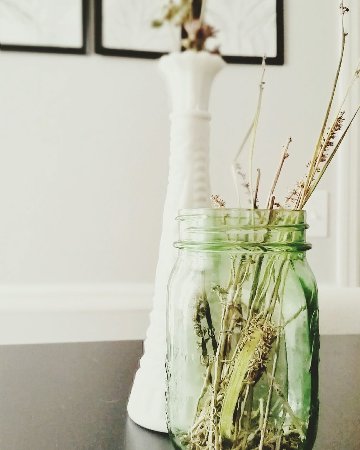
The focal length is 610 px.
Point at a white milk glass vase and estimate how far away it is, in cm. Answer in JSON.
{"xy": [178, 196], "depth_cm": 38.9}
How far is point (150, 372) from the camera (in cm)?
39.7
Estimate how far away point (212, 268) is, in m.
0.343
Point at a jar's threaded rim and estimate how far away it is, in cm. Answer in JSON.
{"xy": [243, 229], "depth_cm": 32.8}
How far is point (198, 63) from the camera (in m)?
0.386
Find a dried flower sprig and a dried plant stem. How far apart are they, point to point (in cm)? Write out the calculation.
Dried flower sprig: pixel (254, 132), depth: about 35.8 cm
Dried plant stem: pixel (327, 113), depth: about 33.5 cm
Gap in the image plane: about 3.8 cm
Depth gap = 35.8 - 33.5 = 2.3 cm
Straight-line distance = sqrt(gap in the image plane^2 + depth gap^2) = sqrt(3.8^2 + 2.3^2) = 4.4 cm
